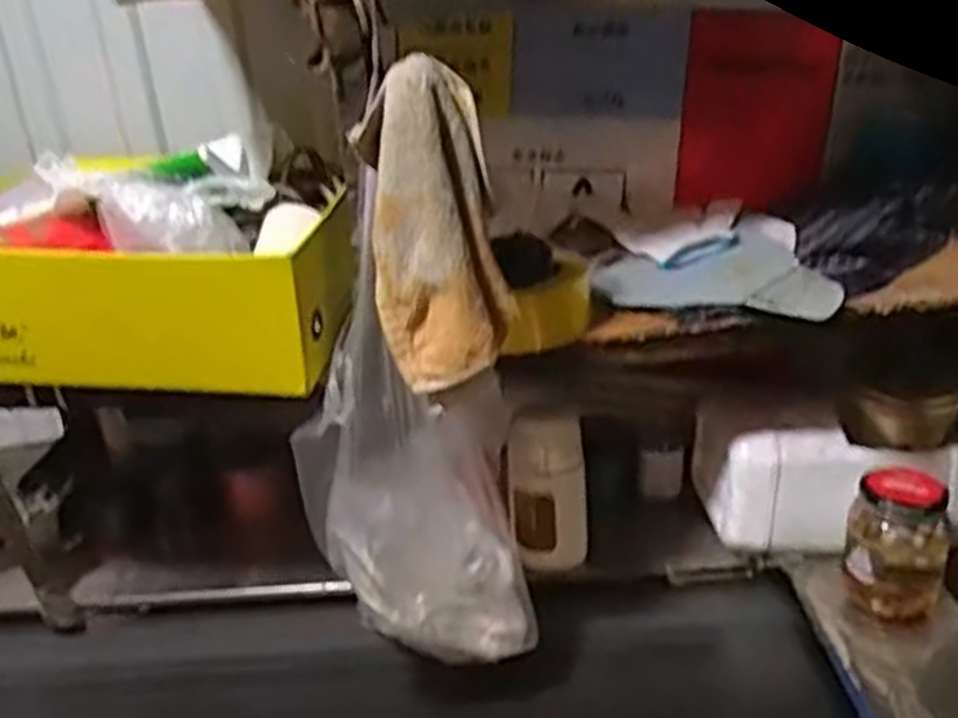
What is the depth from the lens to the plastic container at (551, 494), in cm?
94.4
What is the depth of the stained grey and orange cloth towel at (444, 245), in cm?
69.2
